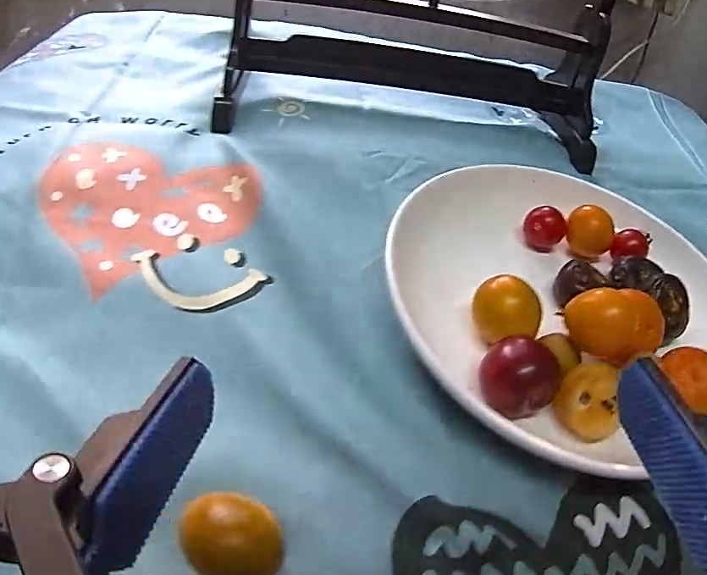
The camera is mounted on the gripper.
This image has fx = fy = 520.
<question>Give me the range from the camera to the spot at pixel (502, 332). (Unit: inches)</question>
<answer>10.3 inches</answer>
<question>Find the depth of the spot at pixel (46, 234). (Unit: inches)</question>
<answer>10.9 inches</answer>
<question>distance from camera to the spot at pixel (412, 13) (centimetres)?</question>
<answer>41.6 centimetres</answer>
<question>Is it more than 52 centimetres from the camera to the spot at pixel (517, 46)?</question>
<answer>yep</answer>
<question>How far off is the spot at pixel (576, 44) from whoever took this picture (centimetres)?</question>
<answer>43.9 centimetres</answer>
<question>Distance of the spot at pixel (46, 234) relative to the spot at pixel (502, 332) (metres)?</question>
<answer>0.269 metres</answer>
